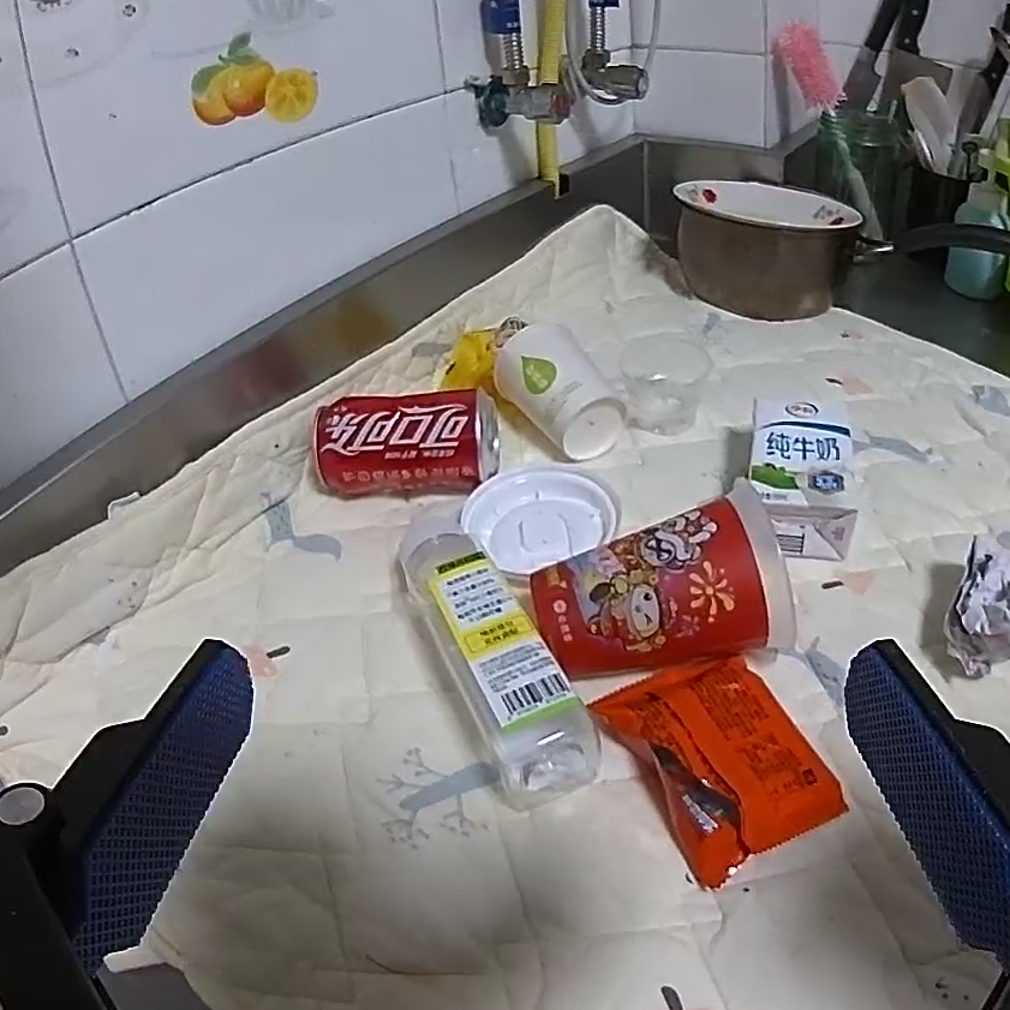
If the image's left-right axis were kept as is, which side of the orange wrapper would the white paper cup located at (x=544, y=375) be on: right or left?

left

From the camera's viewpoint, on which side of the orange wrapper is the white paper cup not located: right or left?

right

